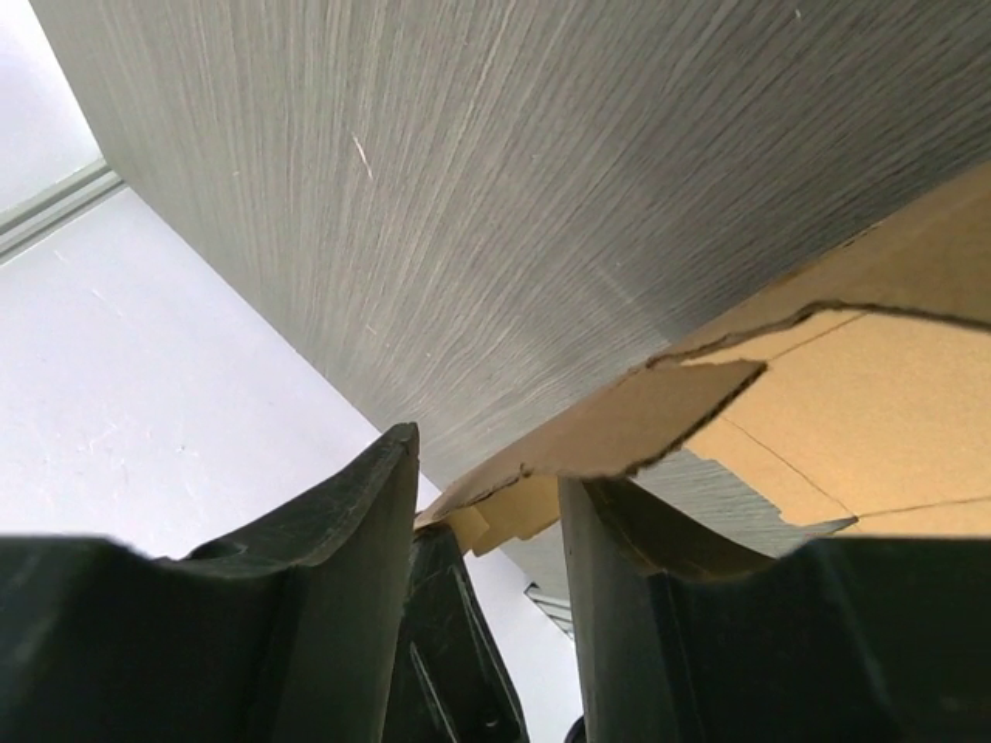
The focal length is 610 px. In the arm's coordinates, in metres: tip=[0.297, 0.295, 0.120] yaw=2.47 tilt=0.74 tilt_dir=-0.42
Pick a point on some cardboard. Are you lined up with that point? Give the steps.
Cardboard: at (838, 390)
Spot straight below the gripper: (707, 217)
Gap right in the image: about 0.062 m
Gap up in the image: about -0.030 m
Image right, in the arm's axes = (cos(yaw), sin(yaw)) = (cos(2.47), sin(2.47)) = (-0.783, 0.622)
Image up, in the arm's axes = (-sin(yaw), cos(yaw)) = (-0.622, -0.783)
Move = gap right * image right + gap up * image up = 0.062 * (-0.783, 0.622) + (-0.030) * (-0.622, -0.783) = (-0.030, 0.062) m
New position = tip + move = (0.297, 0.295) + (-0.030, 0.062) = (0.267, 0.357) m
Distance to move = sqrt((-0.030)^2 + 0.062^2) = 0.069 m
Lined up (within 0.02 m)? 0.069 >= 0.02, so no
